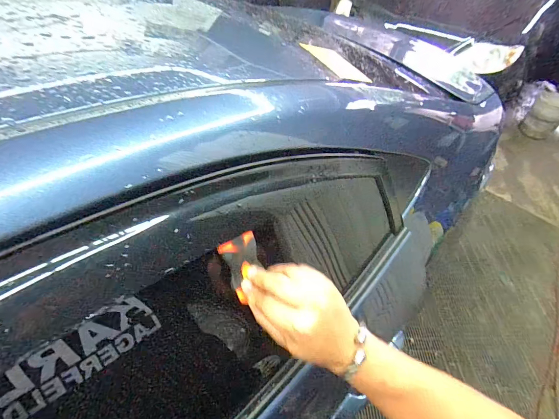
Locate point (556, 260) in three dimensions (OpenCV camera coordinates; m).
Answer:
(1.688, 0.312, 1.864)

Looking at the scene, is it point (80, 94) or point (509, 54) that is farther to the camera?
point (509, 54)

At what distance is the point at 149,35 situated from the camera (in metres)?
0.429

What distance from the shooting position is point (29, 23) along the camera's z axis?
0.385 m

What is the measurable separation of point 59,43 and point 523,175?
2.680m

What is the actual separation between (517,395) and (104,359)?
5.748 feet

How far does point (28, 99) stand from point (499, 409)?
58.0 cm

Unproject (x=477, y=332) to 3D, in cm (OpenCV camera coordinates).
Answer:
(102.1, 63.6, 157.9)

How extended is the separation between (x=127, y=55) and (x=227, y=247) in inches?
10.70

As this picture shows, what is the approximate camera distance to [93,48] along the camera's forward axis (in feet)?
1.238

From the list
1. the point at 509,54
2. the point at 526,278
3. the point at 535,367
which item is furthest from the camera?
the point at 509,54

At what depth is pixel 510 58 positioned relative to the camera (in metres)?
2.149

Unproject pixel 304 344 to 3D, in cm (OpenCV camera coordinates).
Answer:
(2.5, 13.4, 30.4)

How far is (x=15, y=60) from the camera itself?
33.2cm

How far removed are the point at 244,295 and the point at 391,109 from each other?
0.931 meters

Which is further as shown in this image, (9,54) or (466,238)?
(466,238)

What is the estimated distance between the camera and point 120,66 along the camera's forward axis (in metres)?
0.361

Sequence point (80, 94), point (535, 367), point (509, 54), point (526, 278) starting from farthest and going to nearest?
point (509, 54), point (526, 278), point (535, 367), point (80, 94)

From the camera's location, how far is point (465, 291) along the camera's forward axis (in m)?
1.685

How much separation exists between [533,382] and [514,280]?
528mm

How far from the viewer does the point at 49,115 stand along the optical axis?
292 mm

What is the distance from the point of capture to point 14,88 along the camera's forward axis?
30.5 centimetres

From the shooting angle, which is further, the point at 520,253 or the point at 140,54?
the point at 520,253
